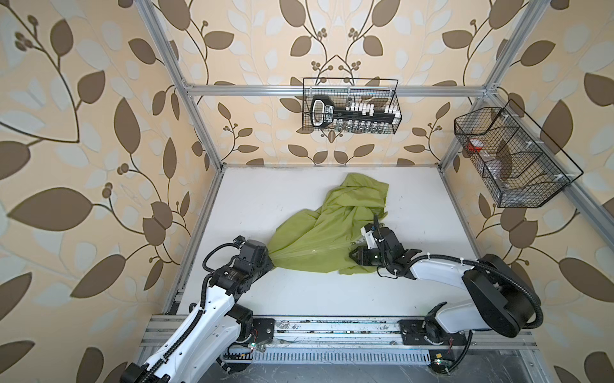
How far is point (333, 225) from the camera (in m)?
0.923
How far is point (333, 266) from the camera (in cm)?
85.9
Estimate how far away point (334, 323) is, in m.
0.776
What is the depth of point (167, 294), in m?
0.871
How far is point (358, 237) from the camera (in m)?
0.935
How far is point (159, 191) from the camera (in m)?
0.812
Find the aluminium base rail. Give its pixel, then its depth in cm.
(291, 333), 76.8 cm
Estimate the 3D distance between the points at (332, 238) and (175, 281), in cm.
62.9
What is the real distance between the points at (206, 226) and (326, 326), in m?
0.645
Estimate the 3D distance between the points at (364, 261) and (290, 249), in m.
0.262
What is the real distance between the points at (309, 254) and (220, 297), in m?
0.399
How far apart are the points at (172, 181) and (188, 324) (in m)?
0.584
